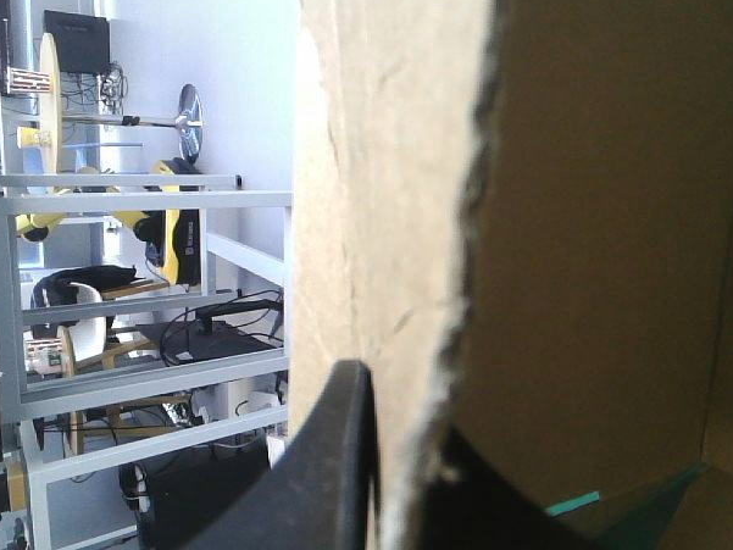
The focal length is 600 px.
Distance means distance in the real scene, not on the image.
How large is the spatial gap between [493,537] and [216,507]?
227.8 centimetres

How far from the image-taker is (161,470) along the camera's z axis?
2.028m

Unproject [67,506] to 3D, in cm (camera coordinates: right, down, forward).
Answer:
(-108.0, 83.7, 225.2)

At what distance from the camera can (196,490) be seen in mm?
2097

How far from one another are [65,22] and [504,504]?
4139 millimetres

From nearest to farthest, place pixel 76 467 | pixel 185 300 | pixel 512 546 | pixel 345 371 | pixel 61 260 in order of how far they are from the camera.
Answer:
pixel 512 546, pixel 345 371, pixel 76 467, pixel 185 300, pixel 61 260

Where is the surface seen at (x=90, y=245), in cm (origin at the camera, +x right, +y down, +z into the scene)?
(-155.4, -16.8, 342.9)

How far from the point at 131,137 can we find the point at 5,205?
2274 millimetres

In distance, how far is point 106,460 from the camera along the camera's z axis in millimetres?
1308

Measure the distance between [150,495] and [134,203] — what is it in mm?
1162

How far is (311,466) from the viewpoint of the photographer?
0.081 meters

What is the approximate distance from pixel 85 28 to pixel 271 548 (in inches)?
162.61

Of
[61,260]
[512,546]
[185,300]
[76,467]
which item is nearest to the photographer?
[512,546]

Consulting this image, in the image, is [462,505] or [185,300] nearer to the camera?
[462,505]

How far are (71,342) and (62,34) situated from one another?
2.045 metres

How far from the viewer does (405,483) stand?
0.077 m

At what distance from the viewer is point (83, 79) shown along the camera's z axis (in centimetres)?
357.7

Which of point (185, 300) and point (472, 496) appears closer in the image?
point (472, 496)

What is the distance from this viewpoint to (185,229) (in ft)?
8.293

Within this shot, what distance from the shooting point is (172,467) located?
2.046 m

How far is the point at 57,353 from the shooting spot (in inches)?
96.00

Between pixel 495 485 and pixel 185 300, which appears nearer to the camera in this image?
pixel 495 485

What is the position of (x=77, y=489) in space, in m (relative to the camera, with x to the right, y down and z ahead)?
(-1.056, 0.784, 2.273)
